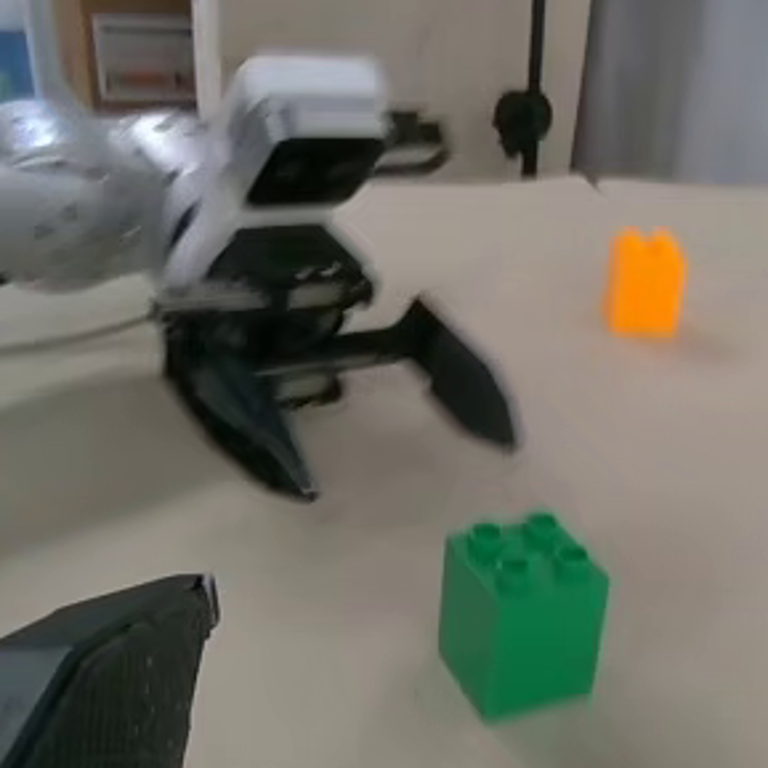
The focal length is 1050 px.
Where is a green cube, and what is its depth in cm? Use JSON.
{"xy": [524, 588], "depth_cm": 25.2}
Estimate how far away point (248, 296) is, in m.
0.344
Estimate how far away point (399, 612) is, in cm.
30.5
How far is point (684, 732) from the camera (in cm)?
27.6
